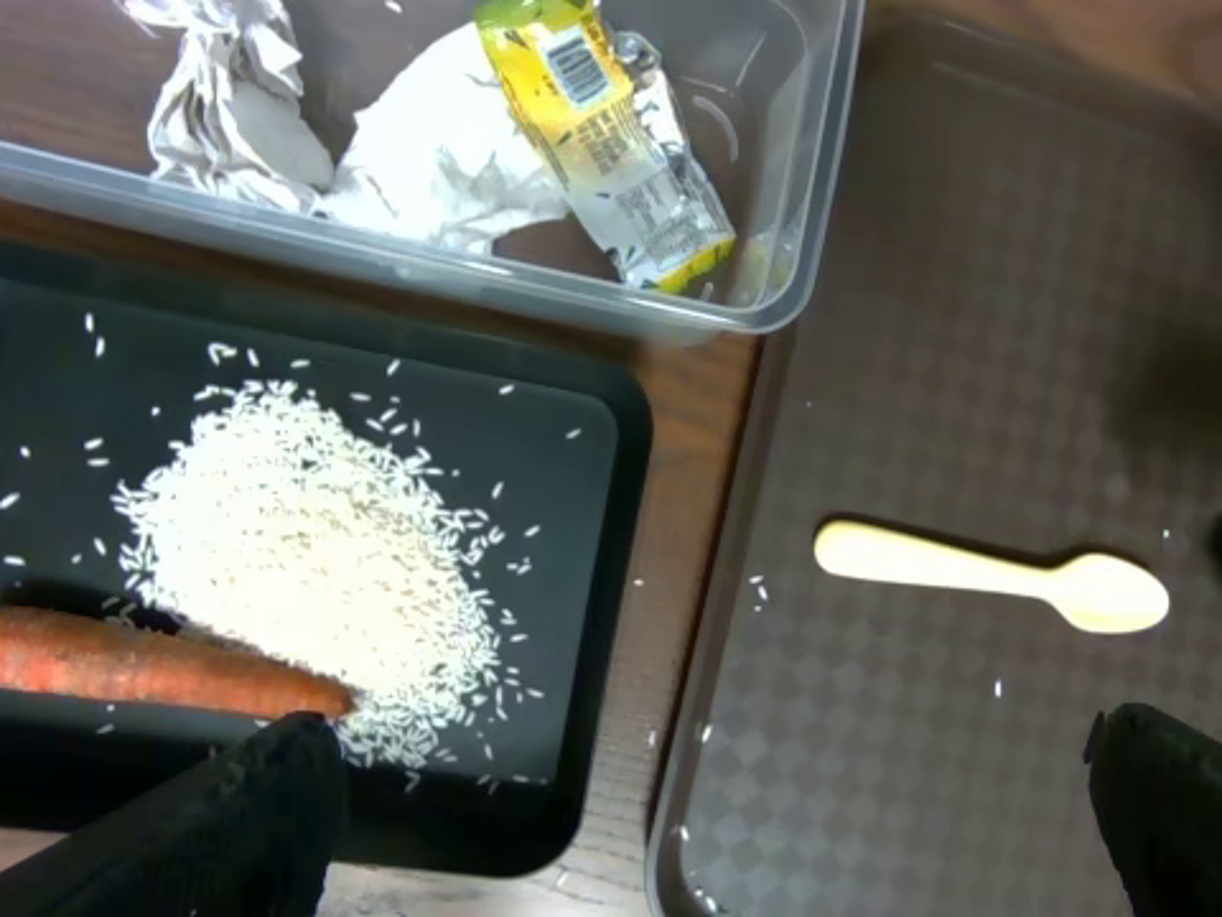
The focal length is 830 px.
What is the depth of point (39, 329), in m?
0.303
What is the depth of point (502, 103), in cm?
31.2
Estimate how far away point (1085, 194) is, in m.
0.379
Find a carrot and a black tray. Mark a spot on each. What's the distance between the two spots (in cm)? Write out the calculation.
Carrot: at (34, 650), depth ≈ 28.0 cm
Black tray: at (1, 755), depth ≈ 29.5 cm
Gap in the image plane ≈ 4.8 cm
Depth gap = 29.5 - 28.0 = 1.5 cm
Total distance = √(gap in the image plane² + depth gap²) = √(4.8² + 1.5²) = 5.0 cm
